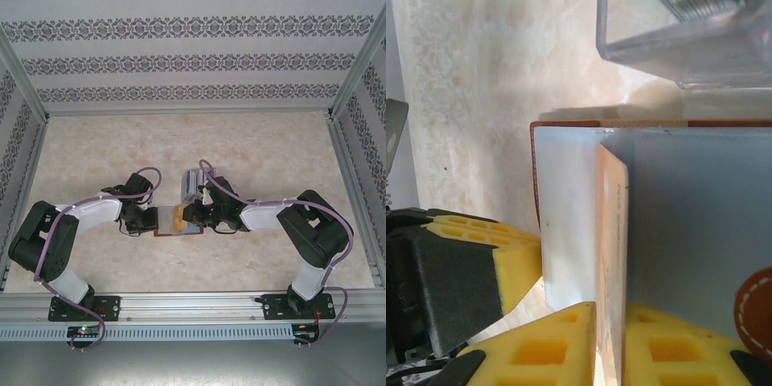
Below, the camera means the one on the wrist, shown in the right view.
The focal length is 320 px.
**how far from the pale orange credit card at pixel (612, 233) are the gripper tips right now
[m] No need to be exact.**
Approximately 0.03m.

**Move the jaws to point at the pale pockets at pixel (719, 209): how far each way, in m? No need to be exact.**
0.03m to the right, 0.03m up.

**What distance separates the pale pockets at pixel (719, 209) from the camera, in m? No need to be exact.**
Approximately 0.08m.

